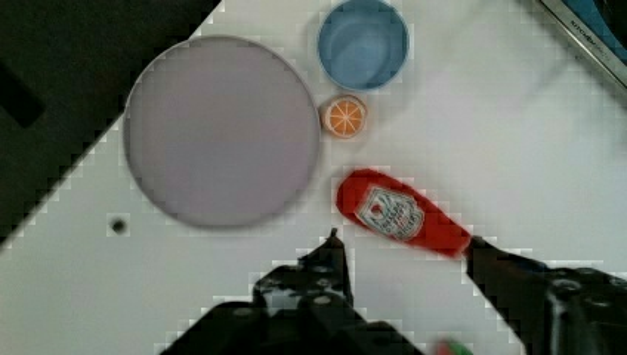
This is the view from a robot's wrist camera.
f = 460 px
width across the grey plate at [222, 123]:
229 mm
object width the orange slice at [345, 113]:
48 mm
